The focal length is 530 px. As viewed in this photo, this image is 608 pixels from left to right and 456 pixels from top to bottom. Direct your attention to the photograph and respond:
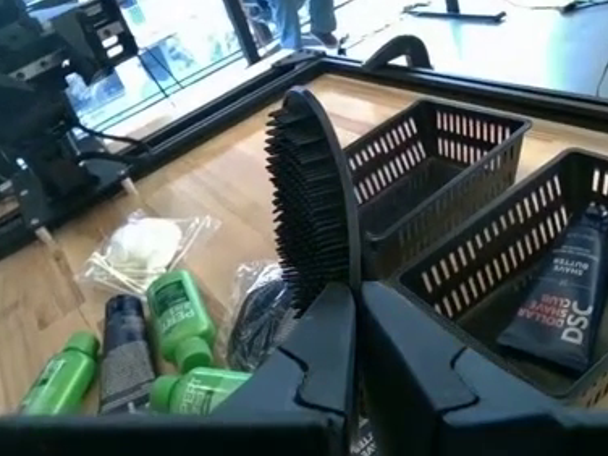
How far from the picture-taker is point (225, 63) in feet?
11.648

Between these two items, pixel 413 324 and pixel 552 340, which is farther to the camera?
pixel 552 340

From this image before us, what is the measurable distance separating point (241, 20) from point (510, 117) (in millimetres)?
2339

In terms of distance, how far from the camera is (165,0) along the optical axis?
3.297 meters

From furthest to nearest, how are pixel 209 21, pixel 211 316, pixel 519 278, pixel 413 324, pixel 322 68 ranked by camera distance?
pixel 209 21 → pixel 322 68 → pixel 211 316 → pixel 519 278 → pixel 413 324

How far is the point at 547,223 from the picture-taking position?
32.7cm

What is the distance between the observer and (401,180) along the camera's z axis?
0.445m

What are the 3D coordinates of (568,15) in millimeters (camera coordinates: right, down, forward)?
(1357, -1092, 2624)

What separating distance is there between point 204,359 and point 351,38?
3.322m

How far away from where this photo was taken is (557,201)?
32.6 centimetres

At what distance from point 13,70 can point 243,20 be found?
2.237 metres

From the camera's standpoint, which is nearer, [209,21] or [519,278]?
[519,278]

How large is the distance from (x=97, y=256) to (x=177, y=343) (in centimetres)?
16.3

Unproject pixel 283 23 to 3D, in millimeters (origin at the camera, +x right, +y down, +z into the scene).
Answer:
(-111, -1132, 2864)

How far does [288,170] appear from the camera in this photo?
121 mm

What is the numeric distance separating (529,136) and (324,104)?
26.6cm

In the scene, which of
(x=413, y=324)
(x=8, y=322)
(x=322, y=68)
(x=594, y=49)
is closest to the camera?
(x=413, y=324)

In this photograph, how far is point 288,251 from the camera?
0.124 m

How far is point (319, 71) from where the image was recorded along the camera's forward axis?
719 millimetres

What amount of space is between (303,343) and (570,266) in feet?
0.875

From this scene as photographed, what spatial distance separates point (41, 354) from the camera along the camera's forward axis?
1.395 feet

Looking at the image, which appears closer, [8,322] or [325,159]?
[325,159]

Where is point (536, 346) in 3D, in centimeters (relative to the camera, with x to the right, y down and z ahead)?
(12.3, 6.3, 27.8)
